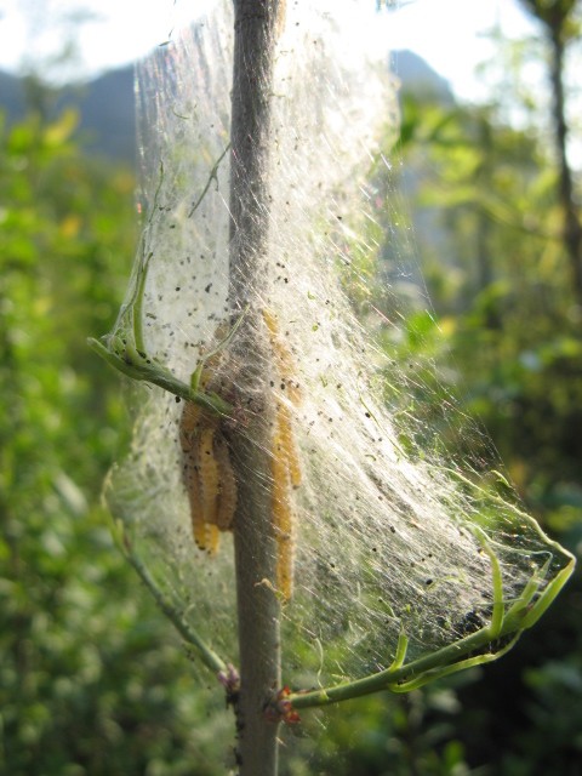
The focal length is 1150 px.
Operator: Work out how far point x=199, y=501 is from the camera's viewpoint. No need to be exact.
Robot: Point x=199, y=501 sits about 16 cm away.
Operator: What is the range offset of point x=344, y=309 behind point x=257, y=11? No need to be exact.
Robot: Around 3 cm deeper.
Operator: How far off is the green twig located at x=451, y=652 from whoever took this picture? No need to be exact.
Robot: That's 14 cm.
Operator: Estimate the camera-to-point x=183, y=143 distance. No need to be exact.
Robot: Estimated at 18 cm.
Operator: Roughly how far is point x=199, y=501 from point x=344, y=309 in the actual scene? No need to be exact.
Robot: Best guess: 4 cm.
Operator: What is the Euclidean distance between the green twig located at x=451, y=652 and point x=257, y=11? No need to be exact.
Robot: approx 8 cm
